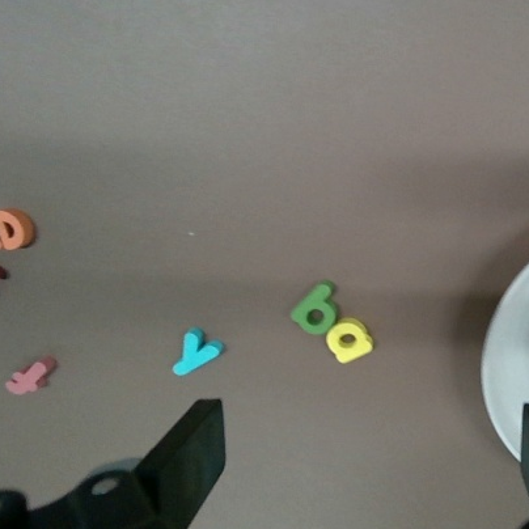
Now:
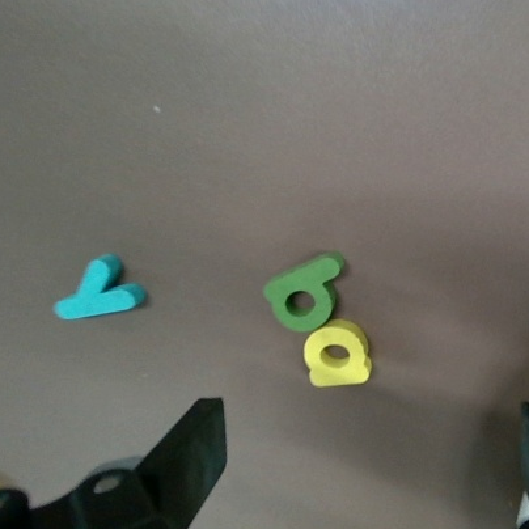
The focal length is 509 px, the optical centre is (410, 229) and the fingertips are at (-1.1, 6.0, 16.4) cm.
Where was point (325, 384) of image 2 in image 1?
[347, 360]
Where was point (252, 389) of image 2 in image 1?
[306, 378]
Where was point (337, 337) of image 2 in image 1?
[344, 329]
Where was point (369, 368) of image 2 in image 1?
[370, 341]
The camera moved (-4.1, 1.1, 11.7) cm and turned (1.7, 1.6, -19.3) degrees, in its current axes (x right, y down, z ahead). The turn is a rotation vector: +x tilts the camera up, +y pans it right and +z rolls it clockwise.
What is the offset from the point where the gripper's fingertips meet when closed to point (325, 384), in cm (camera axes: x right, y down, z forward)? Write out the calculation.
Same point in image 1: (347, 360)
Lens distortion: small
Without the rotation = (347, 360) rotated by (-1.7, -1.6, 19.3) degrees = (289, 346)
Shift in y = 346 - 384 = -38 px
Pixels from centre = 346 - 229 = 117 px
Depth = (focal length * move down - pixels from centre * move ahead) / shift = (509 * 1.1 - 117 * 11.7) / (-38) = (559.9 - 1368.9) / (-38) = -809 / (-38) = 21.3 cm
Right of the camera = (x - centre x) * depth / focal length = (325 - 410) * 21.3 / 509 = -3.6 cm
Down from the camera = (y - centre y) * depth / focal length = (384 - 229) * 21.3 / 509 = 6.5 cm
Offset = (right, down, depth) - fingertips = (-3.6, 6.5, 21.3) - (-1.1, 6.0, 16.4) = (-2.5, 0.5, 4.9) cm
If I closed now, would that point be between the fingertips? no
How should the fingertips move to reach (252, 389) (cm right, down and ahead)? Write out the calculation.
Same point in image 1: (306, 378)
Lens distortion: small
Without the rotation = (306, 378) rotated by (-1.7, -1.6, 19.3) degrees = (244, 349)
Shift in y = 349 - 389 = -40 px
Pixels from centre = 349 - 229 = 120 px
Depth = (focal length * move down - pixels from centre * move ahead) / shift = (509 * 1.1 - 120 * 11.7) / (-40) = (559.9 - 1404) / (-40) = -844.1 / (-40) = 21.1 cm
Right of the camera = (x - centre x) * depth / focal length = (252 - 410) * 21.1 / 509 = -6.5 cm
Down from the camera = (y - centre y) * depth / focal length = (389 - 229) * 21.1 / 509 = 6.6 cm
Offset = (right, down, depth) - fingertips = (-6.5, 6.6, 21.1) - (-1.1, 6.0, 16.4) = (-5.4, 0.6, 4.7) cm
If I closed now, would that point be between the fingertips? no
